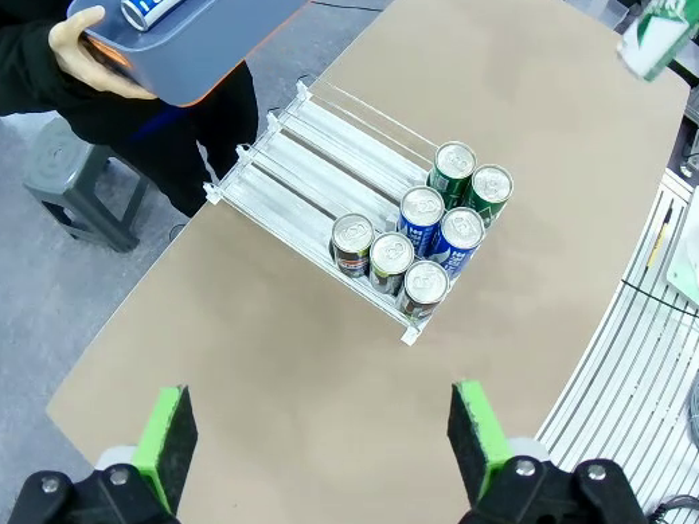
Where along the depth axis is the point at column 506, row 421, counting from the camera? (in centimeters) Reply in plain English.
Depth: 62.0 centimetres.

What is the distance between the camera and the point at column 38, row 251? (in centimeters) Reply in plain English.
165.4 centimetres.

What is the distance between the camera and the point at column 90, row 114? (in centimeters) Reply in plain English.
It's roughly 69.6 centimetres from the lens.

Estimate the real-world distance between the point at column 38, row 251 and the point at column 42, row 273. (in centimeters) Reply in plain English.
It comes to 9.9 centimetres.

Identify whichever of the point at column 42, row 273 and the point at column 270, row 190 lies farther from the camera. Reply in plain English.
The point at column 42, row 273 is further away.

Tell me the distance between the point at column 90, row 114 and the point at column 344, row 508. (in centimeters) Reply in plain English.
It comes to 72.1 centimetres.

